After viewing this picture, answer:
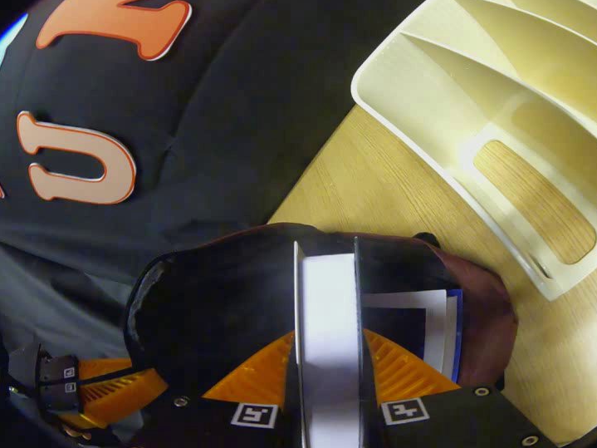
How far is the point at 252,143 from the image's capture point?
1.678 ft

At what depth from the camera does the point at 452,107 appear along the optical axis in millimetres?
222

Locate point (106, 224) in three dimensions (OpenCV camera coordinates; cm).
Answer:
(-48.7, 0.3, 54.4)

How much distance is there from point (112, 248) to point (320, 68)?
695 millimetres

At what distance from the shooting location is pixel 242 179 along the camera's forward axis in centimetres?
58.4

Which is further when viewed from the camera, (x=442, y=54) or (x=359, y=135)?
(x=359, y=135)

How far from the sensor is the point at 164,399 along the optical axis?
0.064m

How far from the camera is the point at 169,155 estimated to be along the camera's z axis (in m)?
0.463

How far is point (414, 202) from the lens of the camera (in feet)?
1.139

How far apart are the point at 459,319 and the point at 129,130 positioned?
22.15 inches

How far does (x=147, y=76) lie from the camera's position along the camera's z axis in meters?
0.307

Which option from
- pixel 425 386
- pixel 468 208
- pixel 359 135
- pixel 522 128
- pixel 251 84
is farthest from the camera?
pixel 359 135

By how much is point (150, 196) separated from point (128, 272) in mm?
308

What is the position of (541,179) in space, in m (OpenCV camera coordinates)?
(0.253, -0.053, 0.187)

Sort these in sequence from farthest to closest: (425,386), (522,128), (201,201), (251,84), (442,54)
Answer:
(201,201) > (251,84) > (522,128) > (442,54) > (425,386)

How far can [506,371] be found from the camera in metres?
0.172

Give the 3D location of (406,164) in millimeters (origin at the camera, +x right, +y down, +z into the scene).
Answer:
(165, -103, 376)

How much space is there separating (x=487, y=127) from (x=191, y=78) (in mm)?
433

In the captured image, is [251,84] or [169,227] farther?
[169,227]

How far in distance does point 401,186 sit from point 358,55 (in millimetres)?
293

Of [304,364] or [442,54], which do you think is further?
[442,54]

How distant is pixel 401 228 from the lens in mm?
357

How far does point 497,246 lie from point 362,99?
0.730ft
